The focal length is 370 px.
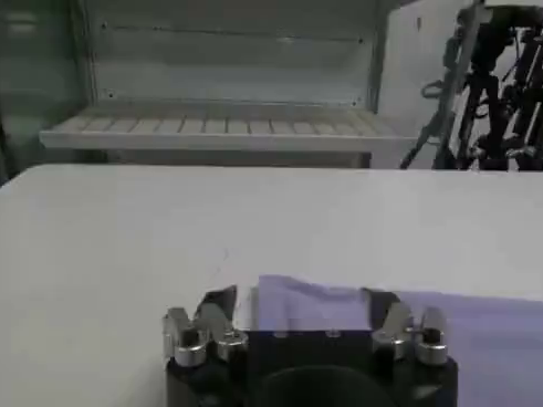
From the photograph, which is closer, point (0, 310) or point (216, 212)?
point (0, 310)

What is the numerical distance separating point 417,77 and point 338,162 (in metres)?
0.385

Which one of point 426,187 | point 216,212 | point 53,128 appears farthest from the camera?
point 53,128

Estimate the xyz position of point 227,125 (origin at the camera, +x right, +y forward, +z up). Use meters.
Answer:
(-0.116, 0.966, 0.205)

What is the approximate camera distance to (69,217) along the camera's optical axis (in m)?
0.370

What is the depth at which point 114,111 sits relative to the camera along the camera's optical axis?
1035 mm

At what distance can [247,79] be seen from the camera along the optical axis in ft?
3.876

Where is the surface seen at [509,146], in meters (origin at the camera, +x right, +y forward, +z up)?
(0.726, 1.096, 0.174)

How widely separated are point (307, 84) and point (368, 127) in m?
0.299

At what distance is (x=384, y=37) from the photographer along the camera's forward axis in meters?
1.160

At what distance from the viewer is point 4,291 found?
0.880ft

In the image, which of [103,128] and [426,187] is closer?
[426,187]

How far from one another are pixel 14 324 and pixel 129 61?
105.3cm

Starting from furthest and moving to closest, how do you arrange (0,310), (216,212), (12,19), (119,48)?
1. (119,48)
2. (12,19)
3. (216,212)
4. (0,310)

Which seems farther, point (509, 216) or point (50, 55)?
point (50, 55)

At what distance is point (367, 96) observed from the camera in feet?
4.076

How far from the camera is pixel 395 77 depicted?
1224 mm

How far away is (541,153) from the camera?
1.107m

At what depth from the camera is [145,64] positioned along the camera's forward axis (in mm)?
1130

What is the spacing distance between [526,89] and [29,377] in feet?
4.203

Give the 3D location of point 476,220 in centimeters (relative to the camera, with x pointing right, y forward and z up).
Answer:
(23.2, 40.7, -1.9)

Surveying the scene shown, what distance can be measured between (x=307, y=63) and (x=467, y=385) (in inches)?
44.06

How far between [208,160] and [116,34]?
454 mm
